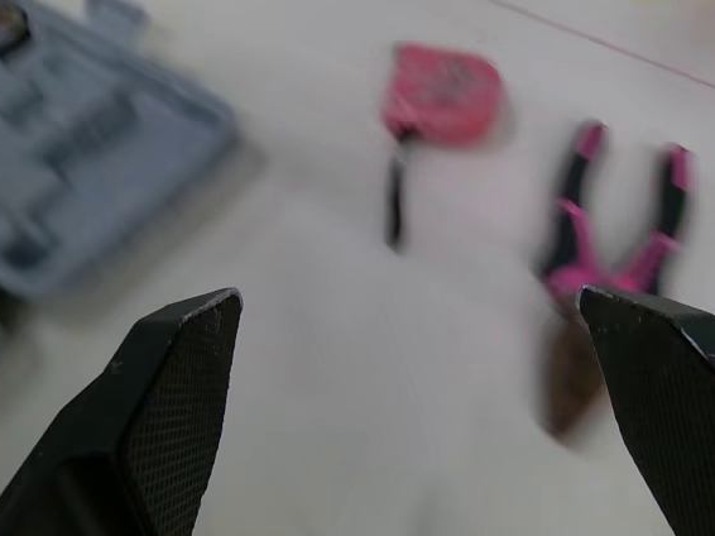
Do you think the point at (192,282) or the point at (20,90) is closer to the camera?
the point at (192,282)

What's the z-distance of the point at (529,233) from the camera?
21.2 cm

what is distance of the point at (142,406) to the camera
6.1 cm

does the point at (540,306) sit further than 40 cm away from the lens
no

Depth estimate for the point at (34,258), please.
19.4 cm

Can you tell how far the point at (411,196) is from the camera?
22.4 cm

